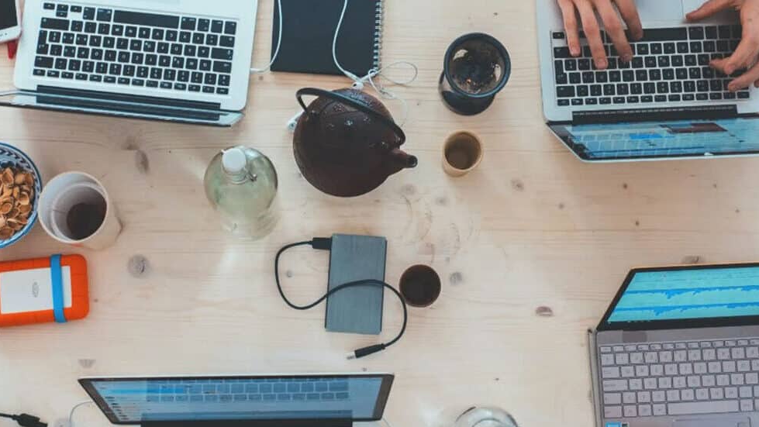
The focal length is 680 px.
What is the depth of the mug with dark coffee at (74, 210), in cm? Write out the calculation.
Endpoints: (36, 211), (117, 211)
Actual span ≈ 11.6 cm
Apparent span = 117 − 36 = 81 px
Distance from the camera = focal length × actual span ÷ apparent span = 680 × 11.6 ÷ 81 = 97.4 cm
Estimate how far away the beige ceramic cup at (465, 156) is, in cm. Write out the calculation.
Endpoints: (462, 130), (462, 176)
Actual span ≈ 6.9 cm
Apparent span = 176 − 130 = 46 px
Distance from the camera = focal length × actual span ÷ apparent span = 680 × 6.9 ÷ 46 = 102.0 cm
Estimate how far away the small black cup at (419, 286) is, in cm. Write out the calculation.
Endpoints: (419, 264), (419, 307)
Actual span ≈ 6.6 cm
Apparent span = 307 − 264 = 43 px
Distance from the camera = focal length × actual span ÷ apparent span = 680 × 6.6 ÷ 43 = 104.4 cm
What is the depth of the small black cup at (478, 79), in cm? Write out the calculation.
Endpoints: (473, 32), (473, 115)
Actual span ≈ 12.7 cm
Apparent span = 115 − 32 = 83 px
Distance from the camera = focal length × actual span ÷ apparent span = 680 × 12.7 ÷ 83 = 104.0 cm
